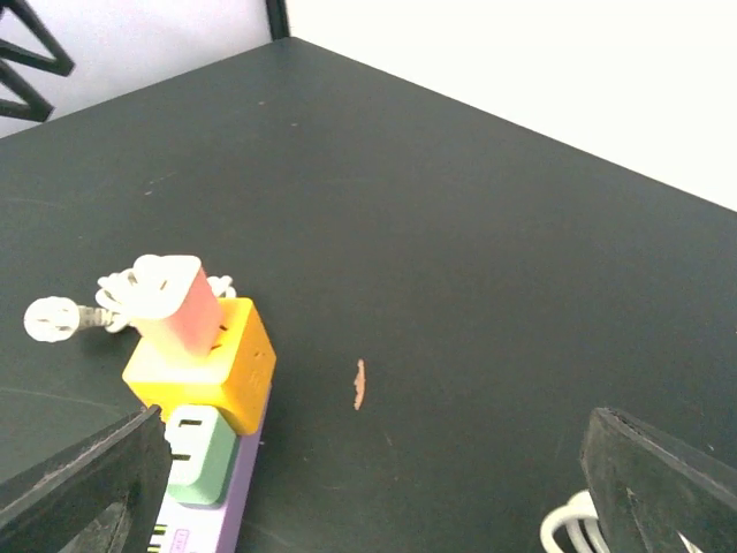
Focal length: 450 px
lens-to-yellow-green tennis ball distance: not in this picture
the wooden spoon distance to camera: not in frame
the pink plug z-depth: 0.213 meters
